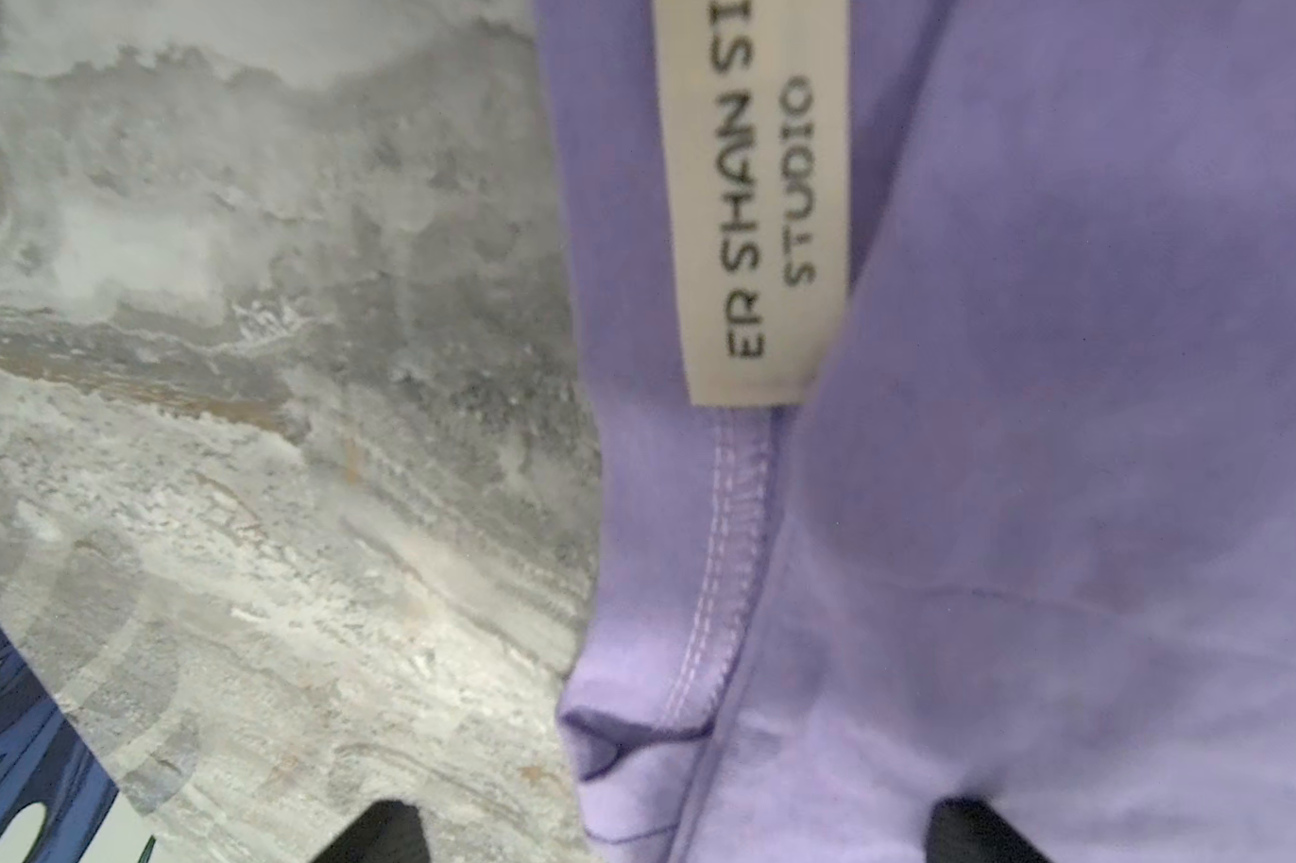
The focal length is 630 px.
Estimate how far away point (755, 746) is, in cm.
10.0
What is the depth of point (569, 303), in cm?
7.6
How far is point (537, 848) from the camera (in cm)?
14.2
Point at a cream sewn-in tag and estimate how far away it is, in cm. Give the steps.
Pixel: (749, 172)
Edge pixels: (667, 177), (848, 177)
Size in pixels = 848 − 667 = 181 px
Real size ≈ 1.8 cm
Distance from the camera = focal length × real size / size in pixels = 630 × 1.8 / 181 = 6.3 cm
